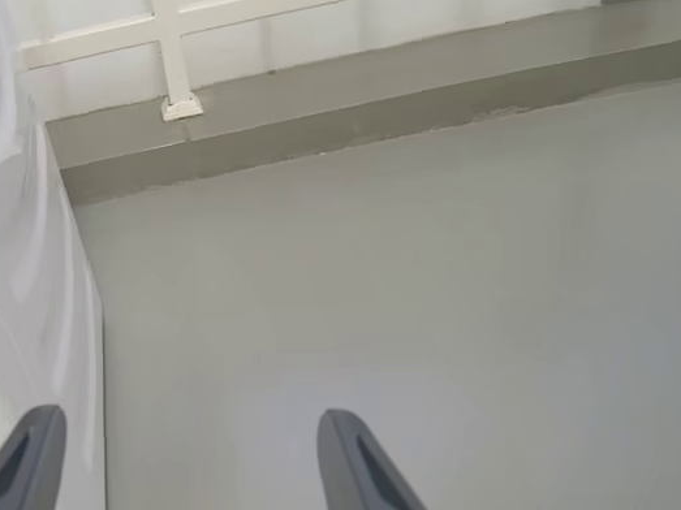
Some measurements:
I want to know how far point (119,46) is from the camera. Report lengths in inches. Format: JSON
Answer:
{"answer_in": 39.5}
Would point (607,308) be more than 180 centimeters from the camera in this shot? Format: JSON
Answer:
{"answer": false}
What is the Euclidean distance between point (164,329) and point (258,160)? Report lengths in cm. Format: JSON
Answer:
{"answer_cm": 41.4}
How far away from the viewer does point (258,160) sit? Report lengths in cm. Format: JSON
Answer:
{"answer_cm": 107.5}
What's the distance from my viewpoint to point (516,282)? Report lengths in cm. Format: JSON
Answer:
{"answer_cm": 79.4}
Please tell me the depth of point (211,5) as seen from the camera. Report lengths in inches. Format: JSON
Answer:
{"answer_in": 40.5}
